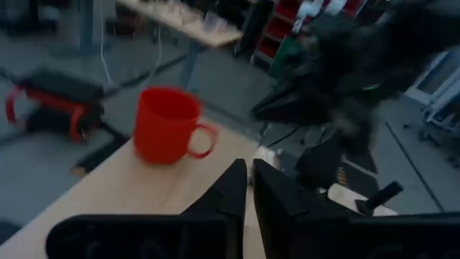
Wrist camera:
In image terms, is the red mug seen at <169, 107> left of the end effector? Yes.
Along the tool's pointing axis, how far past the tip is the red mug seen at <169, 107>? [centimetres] 25.7
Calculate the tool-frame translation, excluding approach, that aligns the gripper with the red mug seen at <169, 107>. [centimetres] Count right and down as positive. (-10.7, 3.3)
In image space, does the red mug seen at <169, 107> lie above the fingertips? Yes.
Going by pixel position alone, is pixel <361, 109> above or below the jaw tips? Above.
